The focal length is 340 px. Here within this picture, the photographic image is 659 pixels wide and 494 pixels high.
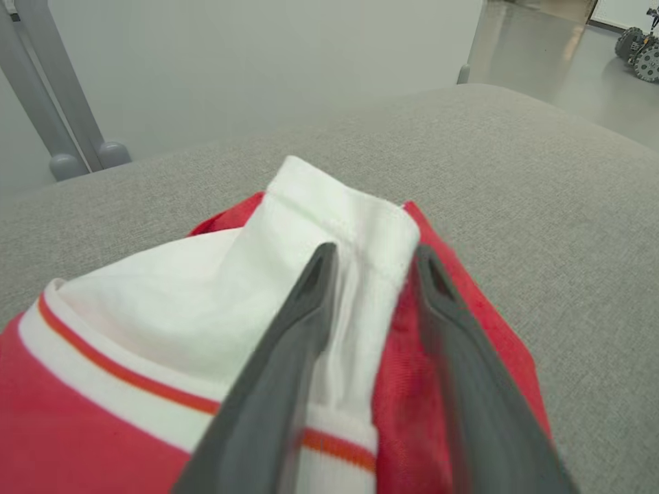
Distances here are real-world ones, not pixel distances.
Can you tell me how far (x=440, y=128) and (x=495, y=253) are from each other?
0.656ft

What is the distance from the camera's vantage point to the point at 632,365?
0.175m

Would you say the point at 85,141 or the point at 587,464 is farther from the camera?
the point at 85,141

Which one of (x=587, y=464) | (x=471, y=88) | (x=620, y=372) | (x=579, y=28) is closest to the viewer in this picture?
(x=587, y=464)

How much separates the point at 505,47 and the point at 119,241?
2958 mm

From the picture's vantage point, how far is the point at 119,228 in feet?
0.773

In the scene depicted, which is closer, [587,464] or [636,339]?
[587,464]

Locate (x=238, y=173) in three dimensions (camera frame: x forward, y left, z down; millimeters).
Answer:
(289, 76, -63)

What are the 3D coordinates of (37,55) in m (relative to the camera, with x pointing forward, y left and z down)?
(0.455, 0.388, -0.254)

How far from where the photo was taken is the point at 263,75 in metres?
0.646

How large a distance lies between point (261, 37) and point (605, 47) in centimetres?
345.5

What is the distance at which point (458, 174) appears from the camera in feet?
0.966

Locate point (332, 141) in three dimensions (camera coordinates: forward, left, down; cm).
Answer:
(33.8, -0.3, -10.7)

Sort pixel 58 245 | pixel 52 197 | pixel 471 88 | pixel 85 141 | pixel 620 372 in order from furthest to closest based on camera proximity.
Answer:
1. pixel 85 141
2. pixel 471 88
3. pixel 52 197
4. pixel 58 245
5. pixel 620 372

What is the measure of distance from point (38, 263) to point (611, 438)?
0.328m

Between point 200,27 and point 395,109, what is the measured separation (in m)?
0.362

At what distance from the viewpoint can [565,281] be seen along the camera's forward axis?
0.211 m

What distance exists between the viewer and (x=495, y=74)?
1.890 m

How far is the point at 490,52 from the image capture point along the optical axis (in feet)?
7.179

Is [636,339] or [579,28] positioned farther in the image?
[579,28]

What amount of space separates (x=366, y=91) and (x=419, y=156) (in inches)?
22.92

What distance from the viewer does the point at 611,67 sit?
7.173 ft

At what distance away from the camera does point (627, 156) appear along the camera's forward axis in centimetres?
34.8
